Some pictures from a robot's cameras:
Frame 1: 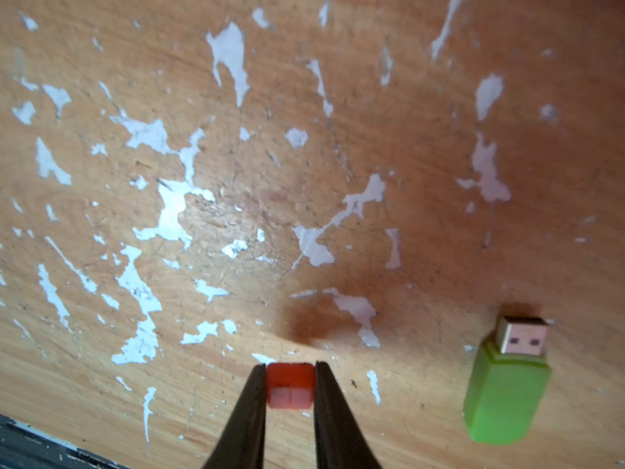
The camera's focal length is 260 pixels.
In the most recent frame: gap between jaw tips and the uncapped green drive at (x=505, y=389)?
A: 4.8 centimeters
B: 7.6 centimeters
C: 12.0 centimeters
B
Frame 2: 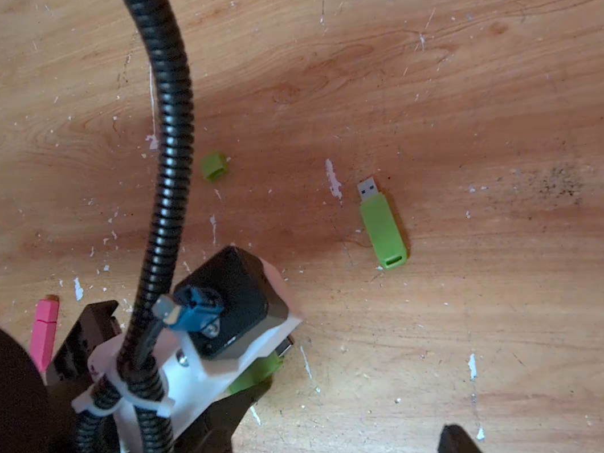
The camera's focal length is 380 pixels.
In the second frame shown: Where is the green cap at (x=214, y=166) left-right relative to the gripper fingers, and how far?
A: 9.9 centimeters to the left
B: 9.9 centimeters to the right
A
